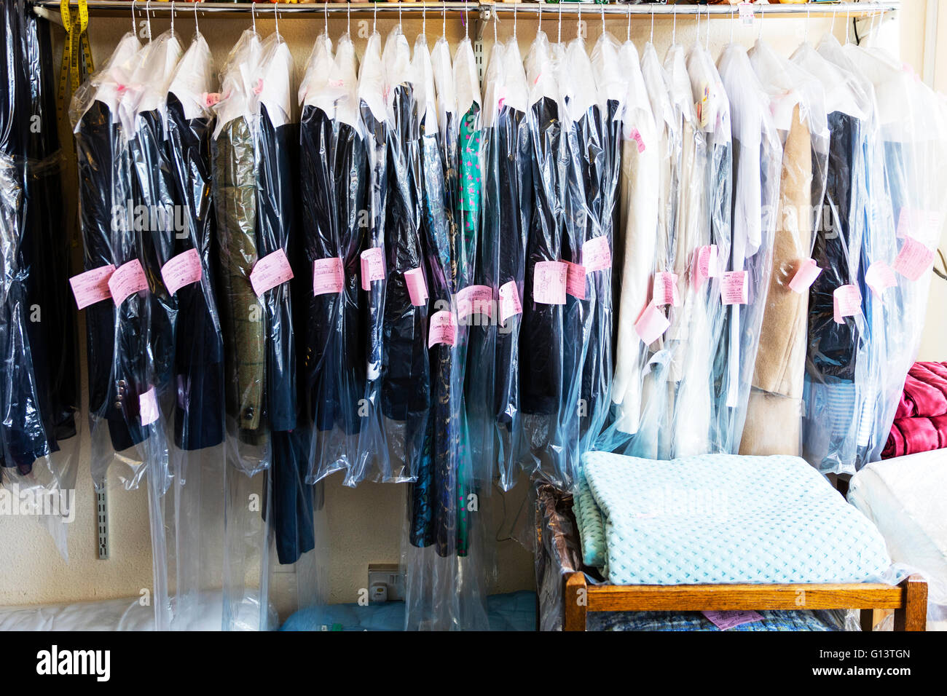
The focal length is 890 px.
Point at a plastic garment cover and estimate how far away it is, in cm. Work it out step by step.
Location: (450, 300)
Edges: (445, 40), (445, 627)
Size in the image = 627 - 40 = 587 px
True size ≈ 136.9 cm
Depth = focal length × true size / size in the image = 890 × 136.9 / 587 = 207.6 cm
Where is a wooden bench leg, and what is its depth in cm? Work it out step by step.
Location: (575, 601)
Edges: (573, 630), (577, 572)
Size in the image = √((577 - 573)² + (630 - 572)²) = 58 px
True size ≈ 11.5 cm
Depth = focal length × true size / size in the image = 890 × 11.5 / 58 = 176.5 cm
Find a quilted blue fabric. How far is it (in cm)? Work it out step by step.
Location: (725, 523)
Edges: (574, 503), (883, 540)
Size in the image = √((883 - 574)² + (540 - 503)²) = 311 px
True size ≈ 64.5 cm
Depth = focal length × true size / size in the image = 890 × 64.5 / 311 = 184.6 cm
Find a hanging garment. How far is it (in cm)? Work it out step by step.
Location: (332, 254)
Edges: (325, 34), (332, 469)
Size in the image = √((332 - 325)² + (469 - 34)²) = 435 px
True size ≈ 97.0 cm
Depth = focal length × true size / size in the image = 890 × 97.0 / 435 = 198.5 cm
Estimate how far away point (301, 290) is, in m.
2.056
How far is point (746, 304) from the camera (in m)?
2.083
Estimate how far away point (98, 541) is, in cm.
263.2
